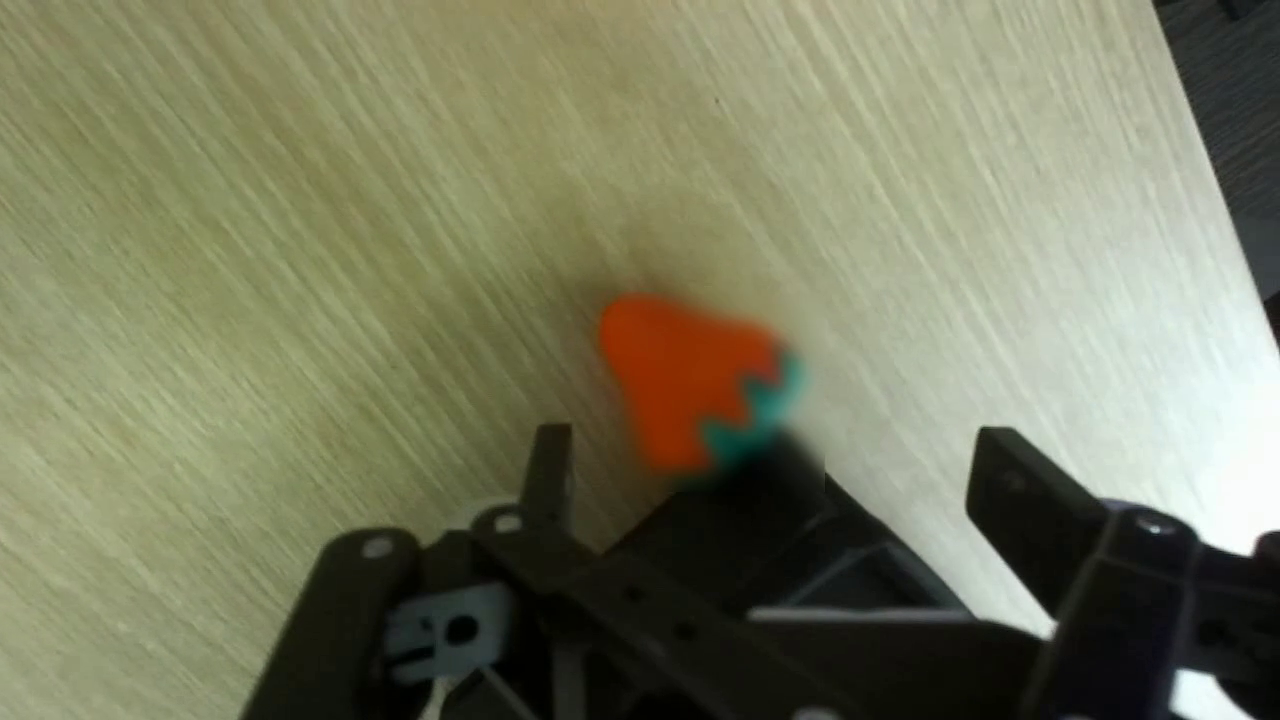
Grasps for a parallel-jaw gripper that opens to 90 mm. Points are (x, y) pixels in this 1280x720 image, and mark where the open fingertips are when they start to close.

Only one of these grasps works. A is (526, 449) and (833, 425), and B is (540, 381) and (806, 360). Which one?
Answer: B

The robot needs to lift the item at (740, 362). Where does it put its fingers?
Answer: [[587, 430], [784, 303]]

